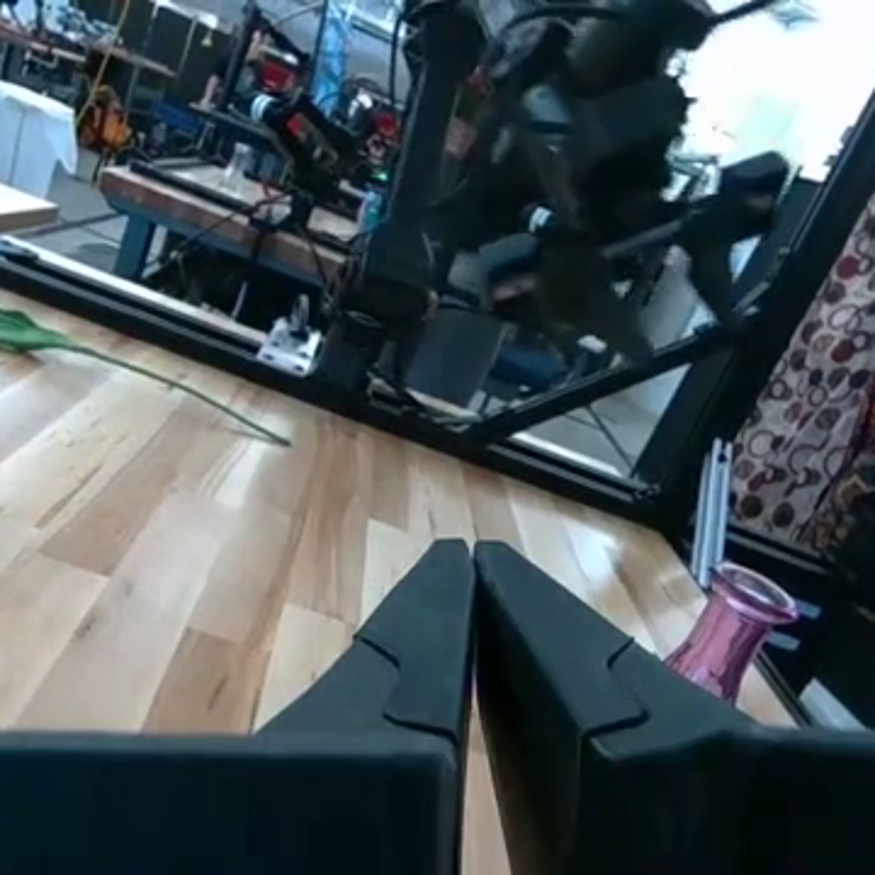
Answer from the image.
Q1. Is the pink vase @ (x=749, y=606) farther from the right or left edge of the photo?
Options: right | left
A1. left

Q2. Mirror this picture across its vertical midline: is the pink vase @ (x=749, y=606) now left or right of centre?
Options: left | right
A2. left

